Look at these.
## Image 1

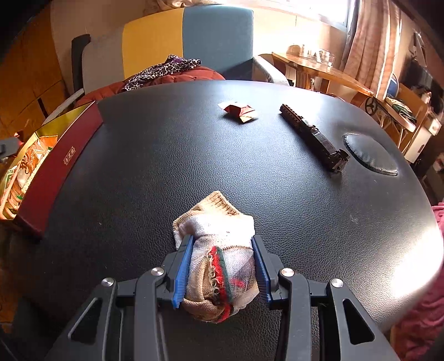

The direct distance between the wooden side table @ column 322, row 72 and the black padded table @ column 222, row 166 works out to 79.2 cm.
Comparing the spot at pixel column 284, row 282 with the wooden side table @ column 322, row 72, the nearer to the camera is the spot at pixel column 284, row 282.
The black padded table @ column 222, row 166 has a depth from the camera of 19.2 cm.
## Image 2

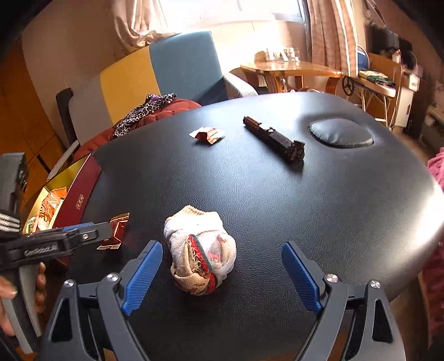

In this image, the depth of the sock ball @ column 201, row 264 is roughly 12.1 cm.
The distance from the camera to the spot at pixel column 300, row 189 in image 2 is 19.8 cm.
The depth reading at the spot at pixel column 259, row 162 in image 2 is 24.6 cm.
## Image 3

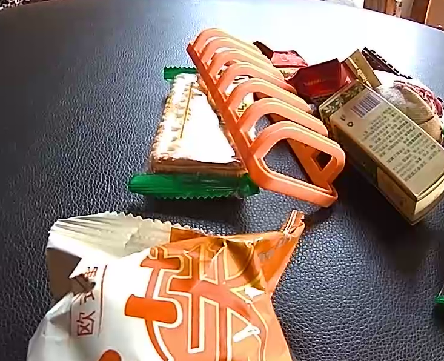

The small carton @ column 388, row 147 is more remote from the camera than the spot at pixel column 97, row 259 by 6.1 cm.
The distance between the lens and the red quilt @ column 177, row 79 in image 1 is 48.2 cm.
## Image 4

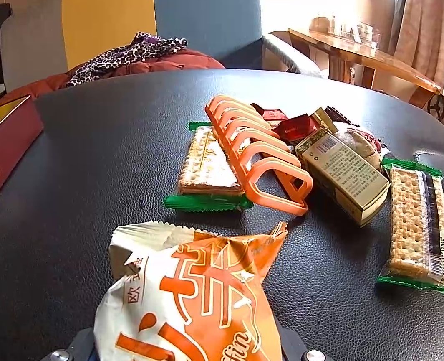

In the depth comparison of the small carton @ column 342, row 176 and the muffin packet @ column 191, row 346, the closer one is the muffin packet.
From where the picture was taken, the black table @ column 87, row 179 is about 20.0 cm away.
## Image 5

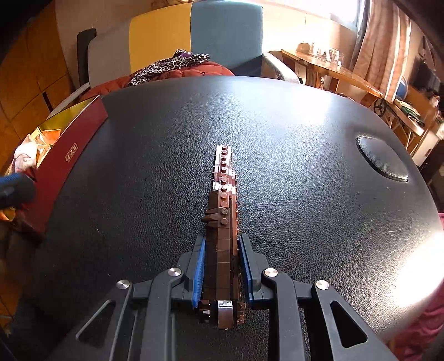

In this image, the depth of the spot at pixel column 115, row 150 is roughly 20.4 cm.
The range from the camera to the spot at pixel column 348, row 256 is 11.9 cm.
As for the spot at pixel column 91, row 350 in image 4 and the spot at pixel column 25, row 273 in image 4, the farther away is the spot at pixel column 25, row 273 in image 4.
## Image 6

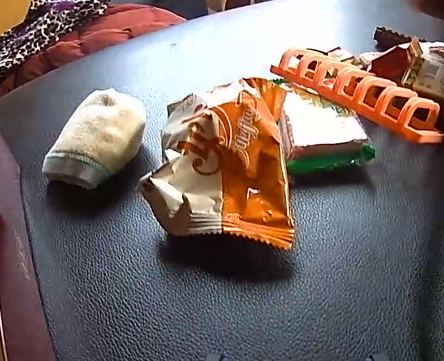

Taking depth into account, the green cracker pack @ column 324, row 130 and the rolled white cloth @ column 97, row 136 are 14.4 cm apart.
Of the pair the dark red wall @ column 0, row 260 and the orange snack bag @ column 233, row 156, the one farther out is the orange snack bag.
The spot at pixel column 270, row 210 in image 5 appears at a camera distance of 15.0 cm.
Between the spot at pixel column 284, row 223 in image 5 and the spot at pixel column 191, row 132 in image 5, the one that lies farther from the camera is the spot at pixel column 191, row 132 in image 5.
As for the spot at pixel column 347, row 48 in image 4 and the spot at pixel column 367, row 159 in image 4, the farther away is the spot at pixel column 347, row 48 in image 4.
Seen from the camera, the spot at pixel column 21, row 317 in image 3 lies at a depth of 12.0 cm.
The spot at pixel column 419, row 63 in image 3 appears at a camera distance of 33.3 cm.
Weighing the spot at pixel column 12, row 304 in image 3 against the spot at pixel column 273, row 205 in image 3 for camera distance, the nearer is the spot at pixel column 12, row 304 in image 3.
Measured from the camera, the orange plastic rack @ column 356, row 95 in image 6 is 24.8 cm away.
